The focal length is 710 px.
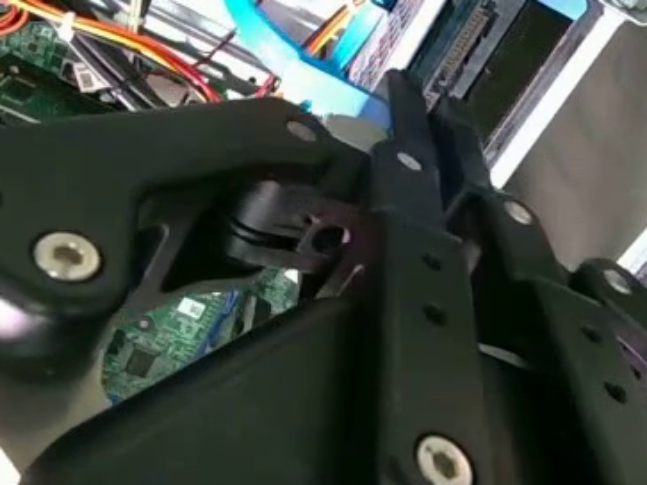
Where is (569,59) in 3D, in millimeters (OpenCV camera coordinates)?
(61, -45, 169)

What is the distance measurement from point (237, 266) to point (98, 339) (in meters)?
0.04

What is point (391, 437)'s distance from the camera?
67mm

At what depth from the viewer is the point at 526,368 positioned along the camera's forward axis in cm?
9.5

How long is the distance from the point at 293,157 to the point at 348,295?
0.89 inches

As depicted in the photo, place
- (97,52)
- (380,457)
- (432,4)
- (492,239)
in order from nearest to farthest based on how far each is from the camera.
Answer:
1. (380,457)
2. (492,239)
3. (432,4)
4. (97,52)

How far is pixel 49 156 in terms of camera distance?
84 millimetres

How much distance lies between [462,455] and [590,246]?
19.7 cm

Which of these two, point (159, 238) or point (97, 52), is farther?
point (97, 52)

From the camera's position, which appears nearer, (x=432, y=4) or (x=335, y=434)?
(x=335, y=434)

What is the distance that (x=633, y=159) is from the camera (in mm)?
236

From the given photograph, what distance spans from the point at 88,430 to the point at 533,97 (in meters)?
0.14

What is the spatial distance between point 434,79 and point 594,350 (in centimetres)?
10.3

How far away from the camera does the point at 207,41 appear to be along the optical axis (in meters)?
0.33

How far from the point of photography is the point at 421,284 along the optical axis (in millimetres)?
89

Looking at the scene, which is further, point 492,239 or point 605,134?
point 605,134

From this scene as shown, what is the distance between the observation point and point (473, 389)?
0.252 feet

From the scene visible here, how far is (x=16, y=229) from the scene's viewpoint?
73 mm

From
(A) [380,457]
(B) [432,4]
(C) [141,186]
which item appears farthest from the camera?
(B) [432,4]

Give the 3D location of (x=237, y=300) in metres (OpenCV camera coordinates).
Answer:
(-0.044, 0.029, 0.378)

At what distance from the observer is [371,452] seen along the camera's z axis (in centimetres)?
6.7

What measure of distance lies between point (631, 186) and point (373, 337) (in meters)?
0.18

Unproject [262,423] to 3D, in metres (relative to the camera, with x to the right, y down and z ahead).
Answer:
(-0.006, 0.018, 0.073)
